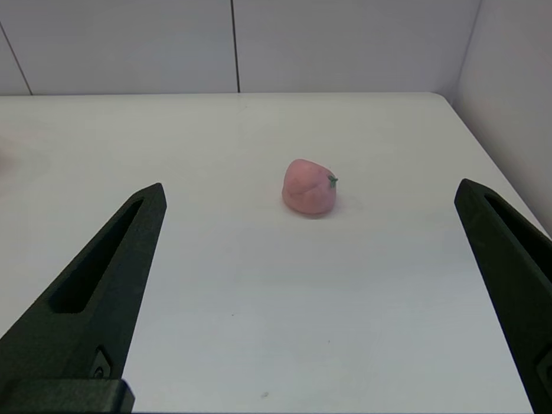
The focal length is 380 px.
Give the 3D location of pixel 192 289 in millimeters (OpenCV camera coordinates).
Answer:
(-71, 70, 323)

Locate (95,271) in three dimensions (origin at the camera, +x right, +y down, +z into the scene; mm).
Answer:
(-43, 15, 89)

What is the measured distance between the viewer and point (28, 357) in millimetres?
66

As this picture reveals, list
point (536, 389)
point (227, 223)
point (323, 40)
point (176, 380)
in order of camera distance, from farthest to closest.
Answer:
point (323, 40), point (227, 223), point (176, 380), point (536, 389)

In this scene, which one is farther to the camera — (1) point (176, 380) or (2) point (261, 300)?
(2) point (261, 300)

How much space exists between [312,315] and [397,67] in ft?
1.575

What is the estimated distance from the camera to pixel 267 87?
2.138ft

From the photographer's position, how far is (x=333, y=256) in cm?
35.0

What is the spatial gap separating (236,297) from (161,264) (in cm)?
8.2

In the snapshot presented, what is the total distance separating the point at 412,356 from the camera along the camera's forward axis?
10.67 inches

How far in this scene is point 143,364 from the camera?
10.68 inches

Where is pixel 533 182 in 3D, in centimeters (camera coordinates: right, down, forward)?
(29.8, -2.9, 44.0)

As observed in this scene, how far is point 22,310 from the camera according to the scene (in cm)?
31.1

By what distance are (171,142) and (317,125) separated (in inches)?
8.23

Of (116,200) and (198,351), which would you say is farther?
(116,200)

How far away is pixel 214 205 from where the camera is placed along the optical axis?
1.356ft

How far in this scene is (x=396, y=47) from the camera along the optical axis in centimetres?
60.2

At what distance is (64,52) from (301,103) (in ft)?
1.304

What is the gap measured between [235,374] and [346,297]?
0.109 meters

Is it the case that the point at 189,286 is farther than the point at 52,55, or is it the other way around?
the point at 52,55

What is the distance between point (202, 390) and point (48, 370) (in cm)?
21.5

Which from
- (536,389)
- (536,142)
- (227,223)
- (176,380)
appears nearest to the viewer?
(536,389)

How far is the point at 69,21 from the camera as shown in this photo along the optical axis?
591 millimetres
